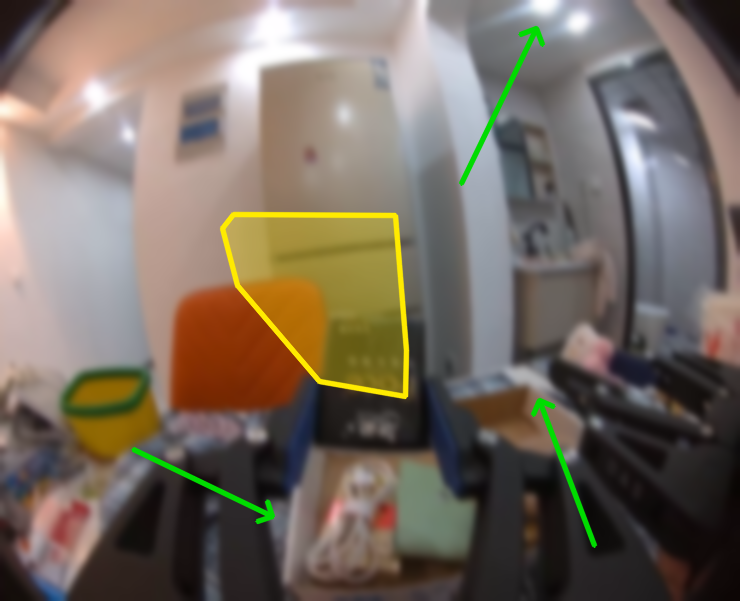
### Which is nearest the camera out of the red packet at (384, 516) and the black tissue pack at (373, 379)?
black tissue pack

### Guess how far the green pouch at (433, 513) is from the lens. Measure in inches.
6.0

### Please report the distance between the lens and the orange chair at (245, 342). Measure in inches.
18.7

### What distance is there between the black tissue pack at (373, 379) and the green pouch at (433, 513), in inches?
4.9

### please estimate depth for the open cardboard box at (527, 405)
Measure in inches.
10.6

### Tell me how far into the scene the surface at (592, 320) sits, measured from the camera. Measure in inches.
52.9

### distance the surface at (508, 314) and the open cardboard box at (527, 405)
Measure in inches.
40.9

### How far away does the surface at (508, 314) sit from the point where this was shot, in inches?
47.1

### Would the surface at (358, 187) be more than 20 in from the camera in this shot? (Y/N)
Y

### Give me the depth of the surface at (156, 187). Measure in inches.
46.3

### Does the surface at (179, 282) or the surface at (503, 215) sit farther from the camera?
surface at (179, 282)

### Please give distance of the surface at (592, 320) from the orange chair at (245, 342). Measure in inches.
71.4

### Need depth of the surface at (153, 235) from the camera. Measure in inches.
48.0

